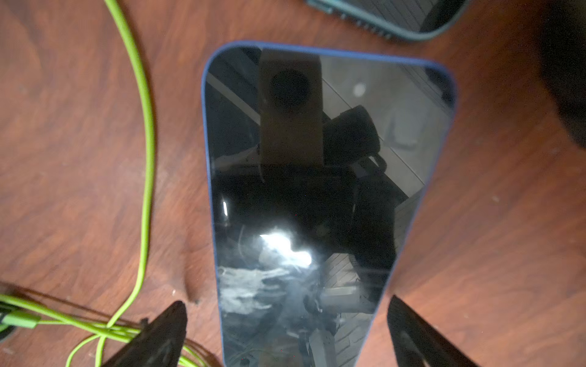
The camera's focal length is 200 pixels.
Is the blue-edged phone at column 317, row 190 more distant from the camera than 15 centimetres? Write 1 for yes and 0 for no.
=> 0
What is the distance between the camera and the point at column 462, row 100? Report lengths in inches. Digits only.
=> 2.7
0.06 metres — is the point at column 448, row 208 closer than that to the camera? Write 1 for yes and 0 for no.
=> 0
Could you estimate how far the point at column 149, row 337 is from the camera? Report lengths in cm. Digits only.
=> 7.1
